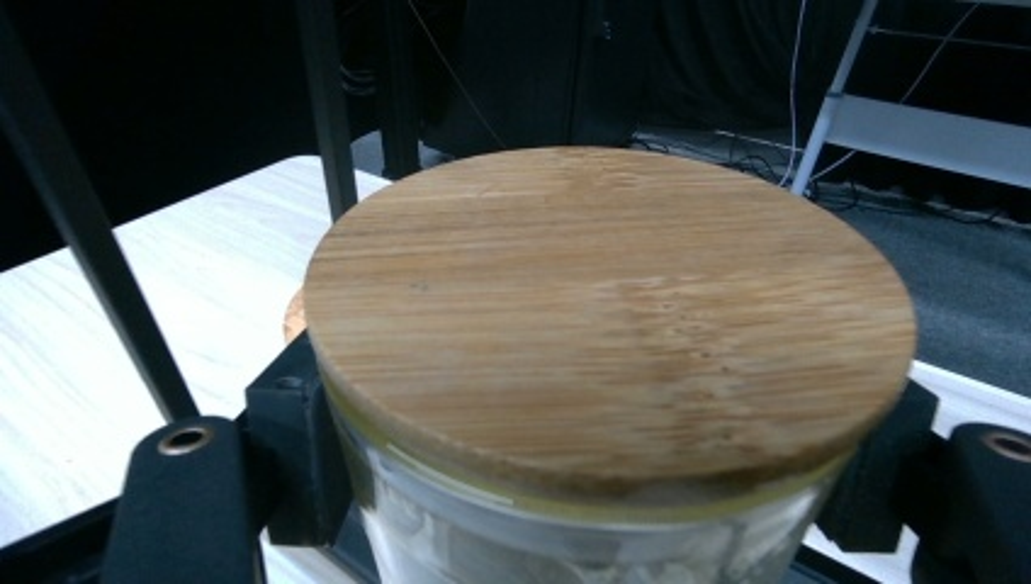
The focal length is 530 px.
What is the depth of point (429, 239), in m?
0.073
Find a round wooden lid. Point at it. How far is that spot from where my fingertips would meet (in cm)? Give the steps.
Where the fingertips would meet: at (556, 332), depth ≈ 11.2 cm
Round wooden lid: at (611, 324), depth ≈ 6.1 cm
Ahead = object depth - fingertip depth = 6.1 - 11.2 = -5.1 cm
Right of the fingertips ≈ 0.2 cm
Down from the fingertips ≈ -0.5 cm
Total distance = √(ahead² + right² + down²) = √((-5.1)² + 0.2² + (-0.5)²) = 5.1 cm
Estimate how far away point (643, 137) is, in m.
2.166
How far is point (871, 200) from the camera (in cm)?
184.1
